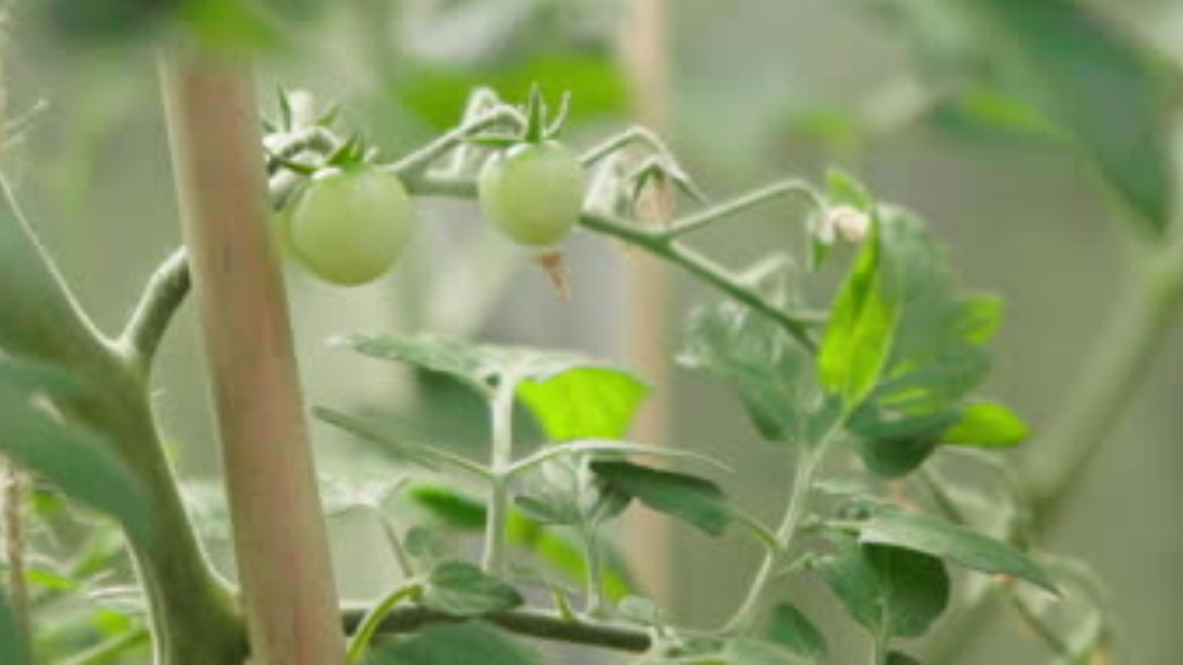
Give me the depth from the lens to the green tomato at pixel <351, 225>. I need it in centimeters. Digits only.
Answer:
48.1
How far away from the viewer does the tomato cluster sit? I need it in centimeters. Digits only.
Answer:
48.2
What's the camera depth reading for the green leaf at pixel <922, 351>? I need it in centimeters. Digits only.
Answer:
54.7
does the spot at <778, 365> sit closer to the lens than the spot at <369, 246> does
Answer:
No
